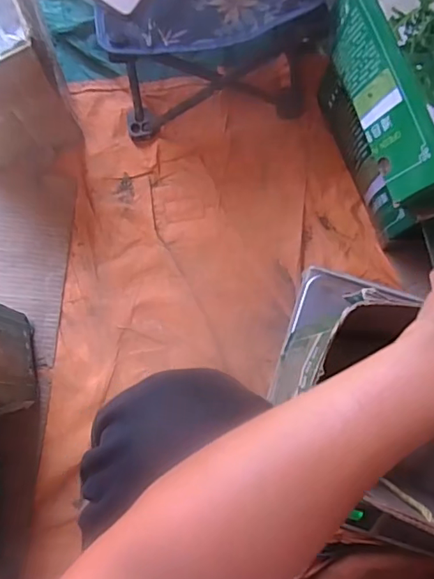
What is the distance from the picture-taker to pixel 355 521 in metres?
0.69

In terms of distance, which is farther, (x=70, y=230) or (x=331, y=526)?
(x=70, y=230)

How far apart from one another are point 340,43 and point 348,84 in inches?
1.91

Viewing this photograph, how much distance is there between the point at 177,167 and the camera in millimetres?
815

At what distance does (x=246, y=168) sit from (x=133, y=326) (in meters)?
0.30

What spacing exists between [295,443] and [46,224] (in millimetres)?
649

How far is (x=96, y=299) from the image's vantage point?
0.76 metres

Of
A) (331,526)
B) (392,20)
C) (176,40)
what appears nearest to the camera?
(331,526)

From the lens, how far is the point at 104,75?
0.85 metres

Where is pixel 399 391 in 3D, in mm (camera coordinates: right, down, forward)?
(88, 51, 249)

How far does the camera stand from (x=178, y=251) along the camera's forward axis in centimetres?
78.5

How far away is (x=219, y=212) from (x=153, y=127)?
0.564ft

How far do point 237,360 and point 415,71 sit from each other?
0.41m

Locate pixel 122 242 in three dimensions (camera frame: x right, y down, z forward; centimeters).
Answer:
(-14.9, -7.0, 78.6)

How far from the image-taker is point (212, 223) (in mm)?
798

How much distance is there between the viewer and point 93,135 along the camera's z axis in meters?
0.81

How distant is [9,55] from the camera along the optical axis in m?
0.57

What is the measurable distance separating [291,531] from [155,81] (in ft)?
2.51

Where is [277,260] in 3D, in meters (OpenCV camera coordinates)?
(0.089, -0.040, 0.778)

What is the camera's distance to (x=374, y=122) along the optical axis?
0.61m

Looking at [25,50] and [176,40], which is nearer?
[25,50]

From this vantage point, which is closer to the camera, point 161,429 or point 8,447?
point 161,429

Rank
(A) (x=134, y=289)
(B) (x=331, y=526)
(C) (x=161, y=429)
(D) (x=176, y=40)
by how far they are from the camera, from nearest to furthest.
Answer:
(B) (x=331, y=526) < (C) (x=161, y=429) < (D) (x=176, y=40) < (A) (x=134, y=289)
